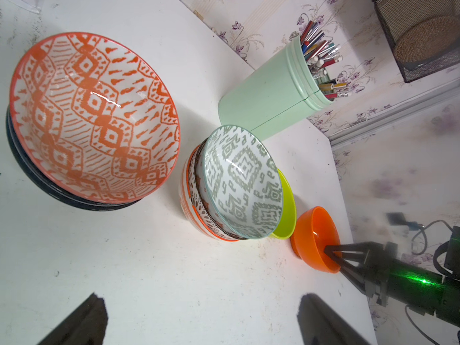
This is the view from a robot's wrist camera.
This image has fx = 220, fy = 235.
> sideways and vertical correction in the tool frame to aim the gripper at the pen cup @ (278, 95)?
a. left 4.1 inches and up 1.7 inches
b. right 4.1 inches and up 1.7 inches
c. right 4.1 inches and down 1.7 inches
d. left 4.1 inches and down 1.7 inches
b. right 4.1 inches and up 1.7 inches
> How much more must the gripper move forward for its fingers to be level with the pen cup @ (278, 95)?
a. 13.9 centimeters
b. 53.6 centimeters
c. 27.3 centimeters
c. 27.3 centimeters
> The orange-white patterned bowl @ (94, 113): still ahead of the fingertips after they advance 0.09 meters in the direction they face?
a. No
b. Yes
b. Yes
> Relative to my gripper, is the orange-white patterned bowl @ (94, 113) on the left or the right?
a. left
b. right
a. left
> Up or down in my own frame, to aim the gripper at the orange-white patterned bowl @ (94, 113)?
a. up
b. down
a. up
